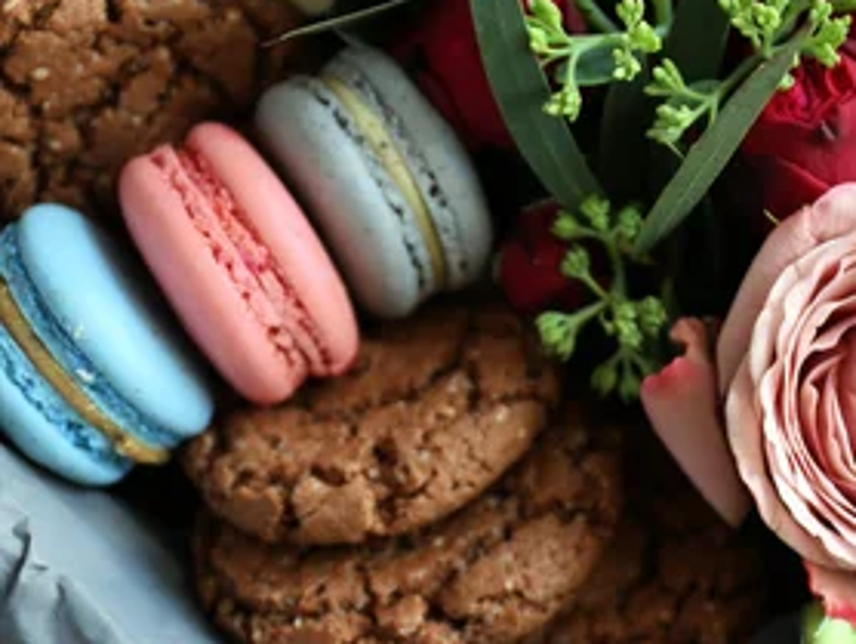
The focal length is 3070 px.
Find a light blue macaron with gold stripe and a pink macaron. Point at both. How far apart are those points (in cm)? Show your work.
Light blue macaron with gold stripe: at (380, 180), depth ~ 49.3 cm
Pink macaron: at (238, 263), depth ~ 49.3 cm
Difference in the image plane ~ 2.6 cm
Depth difference = 49.3 - 49.3 = 0.0 cm
Distance = sqrt(difference in the image plane**2 + depth difference**2) = sqrt(2.6**2 + 0.0**2) = 2.6 cm
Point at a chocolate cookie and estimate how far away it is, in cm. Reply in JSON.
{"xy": [423, 574], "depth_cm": 50.4}
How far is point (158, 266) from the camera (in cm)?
49.6
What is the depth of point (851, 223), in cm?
47.1
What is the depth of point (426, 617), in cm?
50.4
